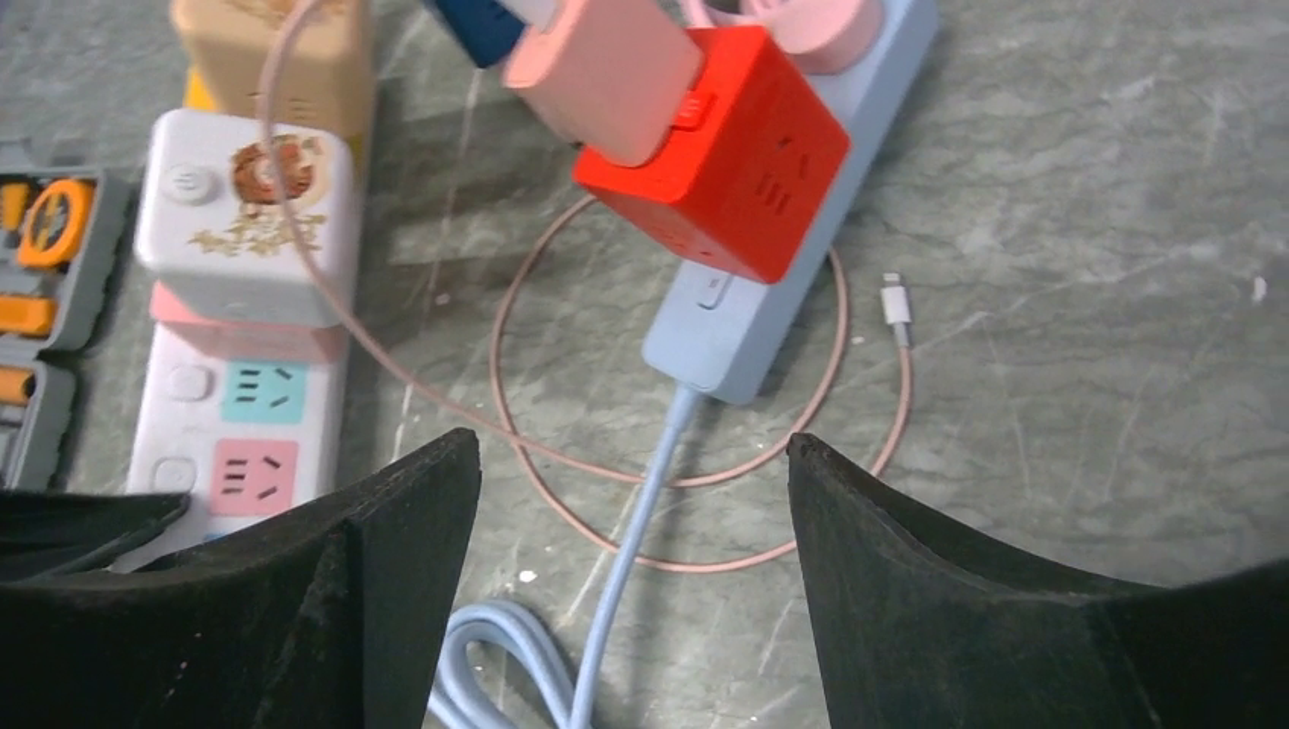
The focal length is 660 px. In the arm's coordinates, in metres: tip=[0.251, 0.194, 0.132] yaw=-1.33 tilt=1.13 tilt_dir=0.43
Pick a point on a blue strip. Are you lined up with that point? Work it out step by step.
Blue strip: at (728, 342)
Where the gripper would land if lowered straight down: (760, 473)
Error right in the picture ≈ -0.001 m
Error up in the picture ≈ 0.045 m
Picture right, in the arm's axes = (cos(yaw), sin(yaw)) = (cos(-1.33), sin(-1.33)) = (0.238, -0.971)
Picture up, in the arm's axes = (-sin(yaw), cos(yaw)) = (0.971, 0.238)
Move = error right × picture right + error up × picture up = -0.001 × (0.238, -0.971) + 0.045 × (0.971, 0.238) = (0.043, 0.012) m
Goal = tip + move = (0.251, 0.194) + (0.043, 0.012) = (0.294, 0.206) m
Length of the move = √(0.043² + 0.012²) = 0.045 m
Lined up (within 0.02 m)? 0.045 ≥ 0.02, so no
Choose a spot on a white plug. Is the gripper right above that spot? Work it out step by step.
White plug: at (242, 205)
Where the gripper would land if lowered straight down: (760, 473)
Error right in the picture ≈ -0.133 m
Error up in the picture ≈ 0.079 m
Picture right, in the arm's axes = (cos(yaw), sin(yaw)) = (cos(-1.33), sin(-1.33)) = (0.238, -0.971)
Picture up, in the arm's axes = (-sin(yaw), cos(yaw)) = (0.971, 0.238)
Move = error right × picture right + error up × picture up = -0.133 × (0.238, -0.971) + 0.079 × (0.971, 0.238) = (0.045, 0.148) m
Goal = tip + move = (0.251, 0.194) + (0.045, 0.148) = (0.296, 0.342) m
Length of the move = √(0.045² + 0.148²) = 0.155 m
Lined up (within 0.02 m)? 0.155 ≥ 0.02, so no
